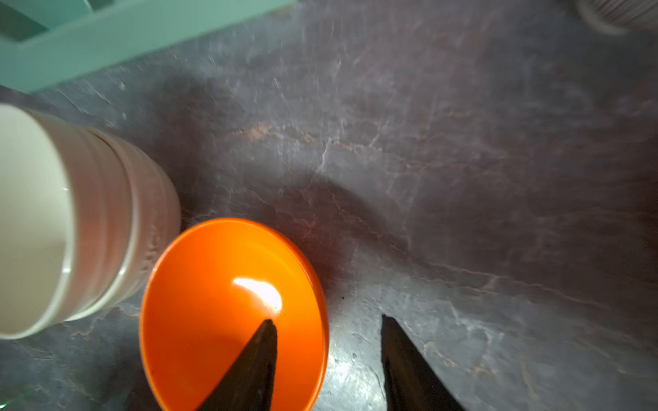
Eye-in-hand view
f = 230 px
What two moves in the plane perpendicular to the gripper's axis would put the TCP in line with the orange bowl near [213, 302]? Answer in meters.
left 0.074 m, then down 0.036 m
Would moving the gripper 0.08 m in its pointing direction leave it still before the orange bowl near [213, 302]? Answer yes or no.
no
